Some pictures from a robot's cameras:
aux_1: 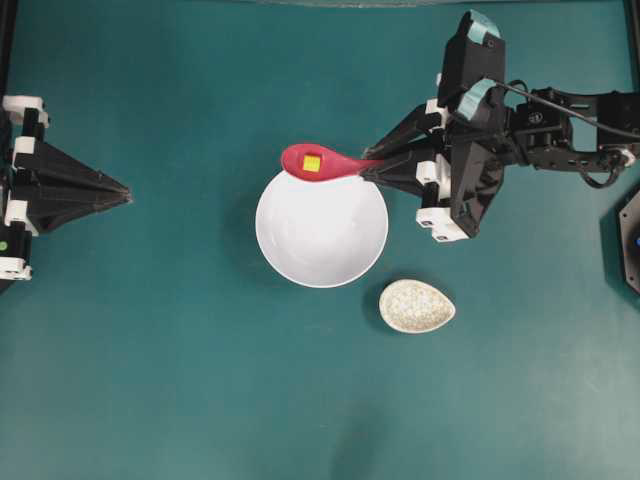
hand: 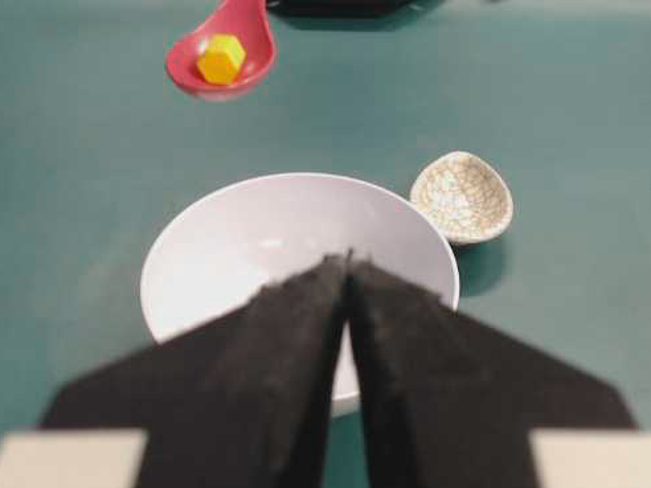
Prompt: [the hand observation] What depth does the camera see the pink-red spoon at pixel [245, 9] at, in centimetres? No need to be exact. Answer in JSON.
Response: {"value_cm": 33}

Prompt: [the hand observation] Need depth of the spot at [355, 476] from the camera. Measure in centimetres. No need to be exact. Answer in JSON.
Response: {"value_cm": 41}

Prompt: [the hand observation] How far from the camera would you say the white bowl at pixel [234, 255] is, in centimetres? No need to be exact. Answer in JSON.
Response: {"value_cm": 48}

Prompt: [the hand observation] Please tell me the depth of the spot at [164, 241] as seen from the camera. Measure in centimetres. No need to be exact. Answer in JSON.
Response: {"value_cm": 45}

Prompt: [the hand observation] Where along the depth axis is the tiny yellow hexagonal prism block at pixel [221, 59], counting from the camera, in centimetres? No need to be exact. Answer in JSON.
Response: {"value_cm": 32}

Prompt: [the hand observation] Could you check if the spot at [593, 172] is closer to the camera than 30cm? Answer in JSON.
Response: {"value": false}

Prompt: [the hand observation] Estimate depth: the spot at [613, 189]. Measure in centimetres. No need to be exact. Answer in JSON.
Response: {"value_cm": 57}

